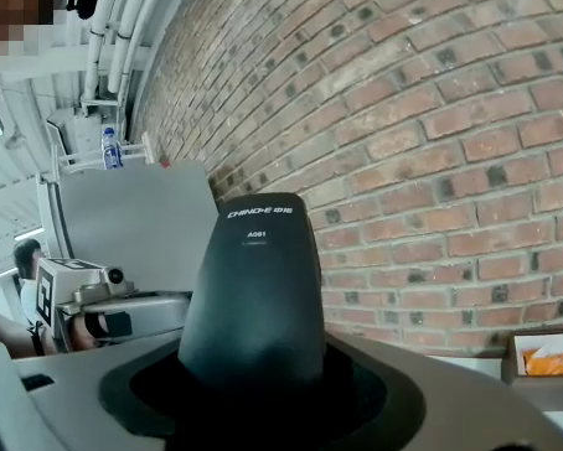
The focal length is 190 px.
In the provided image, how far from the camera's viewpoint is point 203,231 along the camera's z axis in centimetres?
62.7

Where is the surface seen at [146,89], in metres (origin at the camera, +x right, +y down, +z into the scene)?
(-1.033, -1.125, 1.095)

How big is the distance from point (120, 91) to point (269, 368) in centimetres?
188.7

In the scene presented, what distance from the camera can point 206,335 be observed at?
0.234 ft

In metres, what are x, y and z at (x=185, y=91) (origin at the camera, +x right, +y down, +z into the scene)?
(-0.461, -0.691, 0.760)

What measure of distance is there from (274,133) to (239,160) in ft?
0.589

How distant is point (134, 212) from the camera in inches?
18.18

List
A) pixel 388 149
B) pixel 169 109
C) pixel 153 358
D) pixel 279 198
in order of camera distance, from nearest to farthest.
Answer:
pixel 153 358 < pixel 279 198 < pixel 388 149 < pixel 169 109

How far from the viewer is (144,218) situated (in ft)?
1.579

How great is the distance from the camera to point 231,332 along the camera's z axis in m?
0.074

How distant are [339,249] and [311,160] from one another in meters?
0.246

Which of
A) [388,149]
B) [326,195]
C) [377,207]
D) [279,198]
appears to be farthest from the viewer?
[326,195]

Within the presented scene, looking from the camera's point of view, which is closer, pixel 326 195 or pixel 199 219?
pixel 326 195

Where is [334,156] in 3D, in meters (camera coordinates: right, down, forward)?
(0.129, -0.167, 0.440)

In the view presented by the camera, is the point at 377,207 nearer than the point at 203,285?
No

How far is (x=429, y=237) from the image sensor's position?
346 mm

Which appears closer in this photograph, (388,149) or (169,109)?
(388,149)

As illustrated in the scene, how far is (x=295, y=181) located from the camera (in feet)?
1.727

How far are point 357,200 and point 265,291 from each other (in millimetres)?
403

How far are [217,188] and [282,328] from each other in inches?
30.78

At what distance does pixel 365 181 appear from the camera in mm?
410

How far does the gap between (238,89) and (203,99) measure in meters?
0.235

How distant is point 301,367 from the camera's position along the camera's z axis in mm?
69
